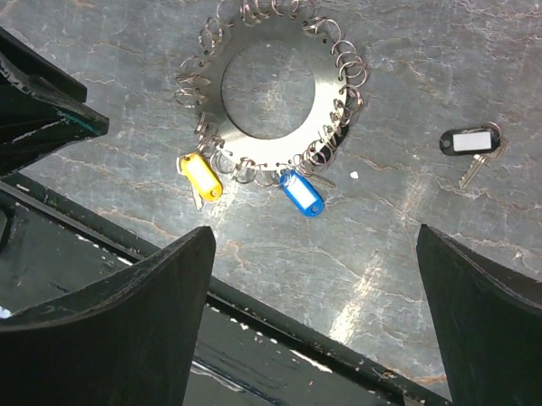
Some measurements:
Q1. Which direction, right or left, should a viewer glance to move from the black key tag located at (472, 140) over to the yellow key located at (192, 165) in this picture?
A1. left

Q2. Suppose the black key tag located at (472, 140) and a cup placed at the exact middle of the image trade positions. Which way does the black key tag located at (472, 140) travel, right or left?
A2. left

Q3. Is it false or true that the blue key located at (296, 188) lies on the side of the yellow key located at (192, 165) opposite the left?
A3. true

